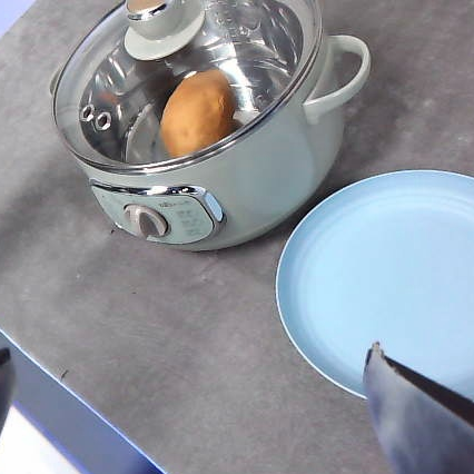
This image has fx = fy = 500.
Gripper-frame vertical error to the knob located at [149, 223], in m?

Down 0.045 m.

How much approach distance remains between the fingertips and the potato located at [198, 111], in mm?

343 mm.

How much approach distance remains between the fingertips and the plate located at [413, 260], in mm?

263 mm.

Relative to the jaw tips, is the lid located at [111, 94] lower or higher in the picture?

Higher.

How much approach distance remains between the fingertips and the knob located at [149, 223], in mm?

284 mm.

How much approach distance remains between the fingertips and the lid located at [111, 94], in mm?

405 mm.

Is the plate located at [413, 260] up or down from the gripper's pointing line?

Down.

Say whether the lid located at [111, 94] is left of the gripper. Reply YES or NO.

YES.

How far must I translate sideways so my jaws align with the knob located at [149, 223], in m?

Left 0.034 m.

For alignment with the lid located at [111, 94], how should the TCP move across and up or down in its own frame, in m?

Left 0.077 m, then up 0.051 m.

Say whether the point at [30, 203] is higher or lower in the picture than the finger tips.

Higher.

